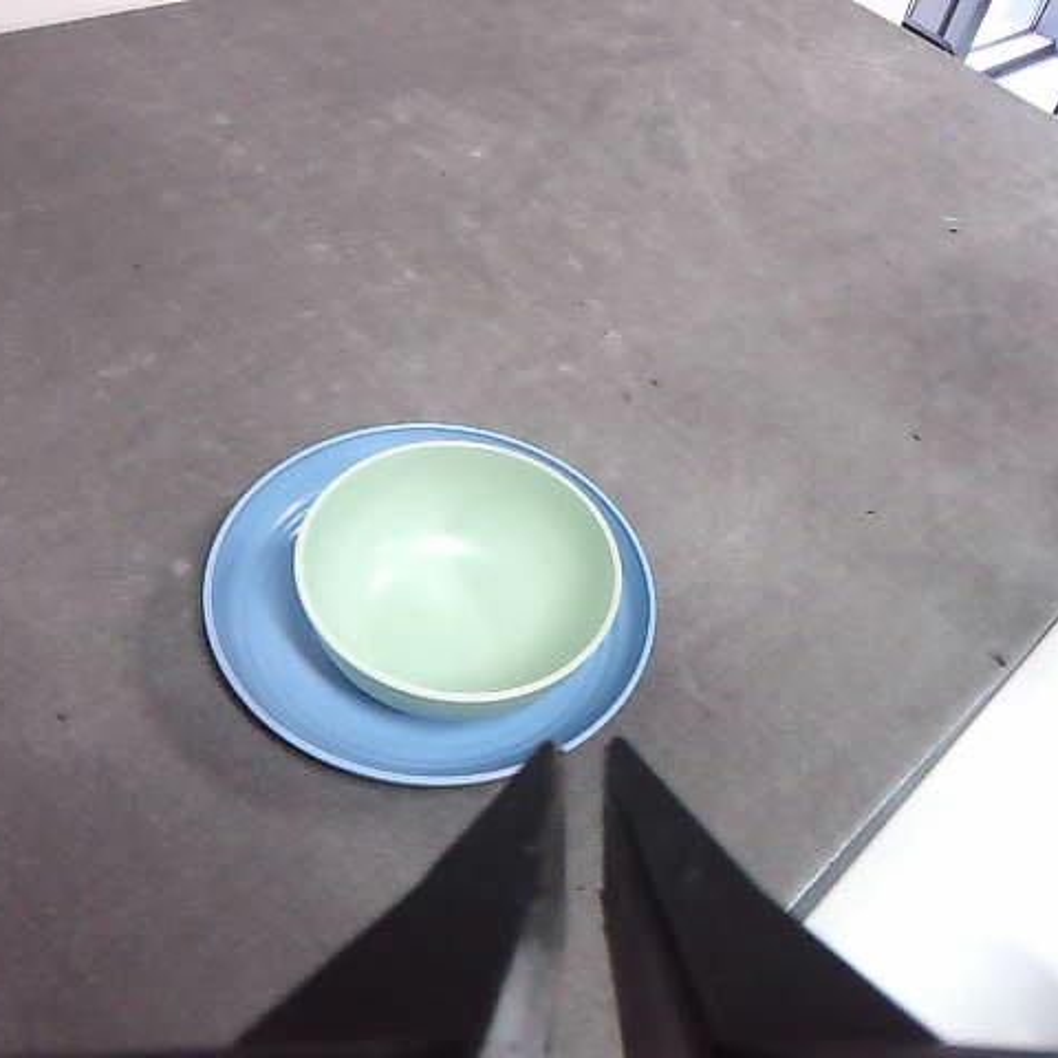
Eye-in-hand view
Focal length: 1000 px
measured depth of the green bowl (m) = 0.478
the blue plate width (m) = 0.202
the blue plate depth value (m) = 0.428
